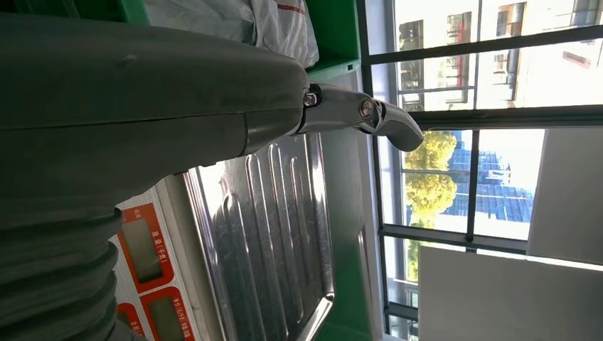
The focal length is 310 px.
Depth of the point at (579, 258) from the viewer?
2464 mm
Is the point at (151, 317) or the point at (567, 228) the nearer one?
the point at (151, 317)
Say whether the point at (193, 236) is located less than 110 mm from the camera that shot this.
no
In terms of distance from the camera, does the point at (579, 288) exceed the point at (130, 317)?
yes
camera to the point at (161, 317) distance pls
236 mm
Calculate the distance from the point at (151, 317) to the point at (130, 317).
14 mm
